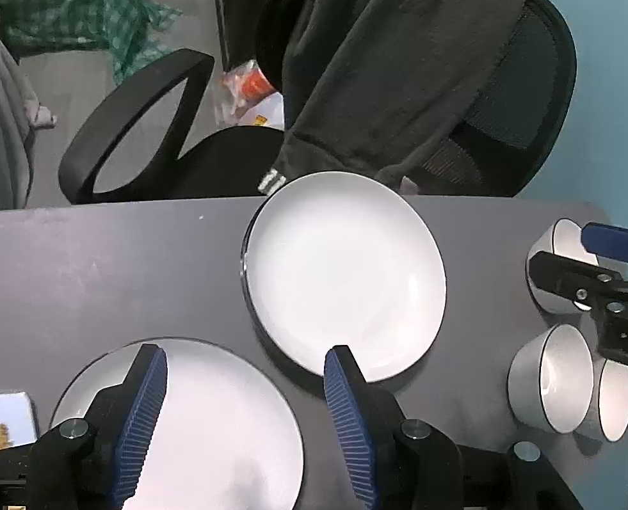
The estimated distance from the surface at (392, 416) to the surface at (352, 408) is 11 mm.
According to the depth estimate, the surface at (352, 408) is 94 mm from the camera.
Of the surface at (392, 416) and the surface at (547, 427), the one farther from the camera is the surface at (547, 427).
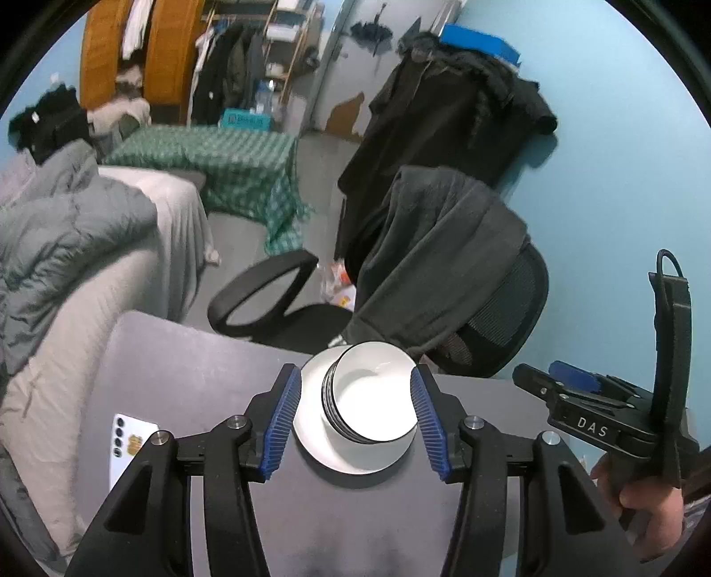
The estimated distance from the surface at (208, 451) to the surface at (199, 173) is 1402 mm.
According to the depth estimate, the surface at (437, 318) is 565 mm from the camera.
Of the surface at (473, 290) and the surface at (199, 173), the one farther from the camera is the surface at (199, 173).
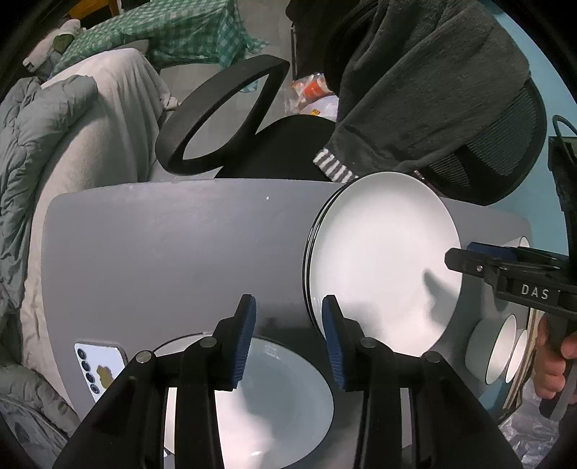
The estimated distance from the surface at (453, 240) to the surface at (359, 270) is 106 mm.
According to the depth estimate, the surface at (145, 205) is 158 mm from the camera.
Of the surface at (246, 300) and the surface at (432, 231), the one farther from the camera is the surface at (432, 231).
